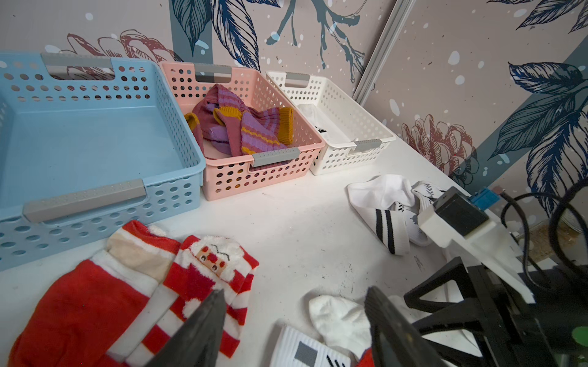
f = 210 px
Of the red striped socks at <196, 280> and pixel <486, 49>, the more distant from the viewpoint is pixel <486, 49>.
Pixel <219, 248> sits 23 centimeters from the camera.
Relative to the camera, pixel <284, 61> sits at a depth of 62 centimeters.
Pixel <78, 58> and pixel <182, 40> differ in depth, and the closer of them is pixel <78, 58>.
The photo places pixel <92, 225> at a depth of 21 centimeters.
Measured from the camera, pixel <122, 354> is 18 centimeters away.
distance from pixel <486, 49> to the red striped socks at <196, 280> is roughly 80 centimeters
